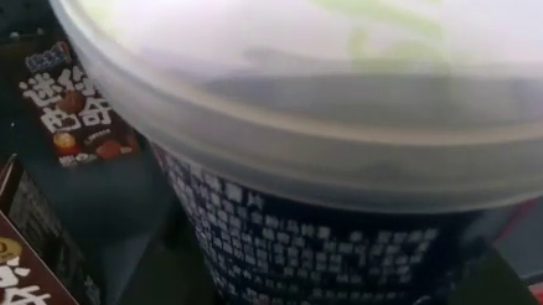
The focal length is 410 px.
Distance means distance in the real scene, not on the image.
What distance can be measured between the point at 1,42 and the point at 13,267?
21.6 cm

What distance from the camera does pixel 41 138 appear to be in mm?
451

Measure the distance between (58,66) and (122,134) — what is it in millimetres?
94

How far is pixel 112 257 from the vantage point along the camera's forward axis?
1.162 ft

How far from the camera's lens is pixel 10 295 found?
0.249 meters

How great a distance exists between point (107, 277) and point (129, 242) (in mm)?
35

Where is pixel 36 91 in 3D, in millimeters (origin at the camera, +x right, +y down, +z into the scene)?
(-217, -57, 377)

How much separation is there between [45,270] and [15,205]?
4.8 centimetres

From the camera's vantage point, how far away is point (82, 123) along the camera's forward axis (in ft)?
1.349

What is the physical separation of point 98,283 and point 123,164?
0.515 ft

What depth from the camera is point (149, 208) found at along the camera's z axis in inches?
15.45

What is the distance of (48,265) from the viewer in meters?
0.243

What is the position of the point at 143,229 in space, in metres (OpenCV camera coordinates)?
(-0.116, 0.070, 0.374)

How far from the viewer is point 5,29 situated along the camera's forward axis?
37.6cm

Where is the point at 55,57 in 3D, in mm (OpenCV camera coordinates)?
(-192, -84, 362)

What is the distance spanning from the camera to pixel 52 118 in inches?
15.72

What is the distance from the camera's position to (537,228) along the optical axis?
343 millimetres

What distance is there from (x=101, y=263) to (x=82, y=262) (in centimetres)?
6.0
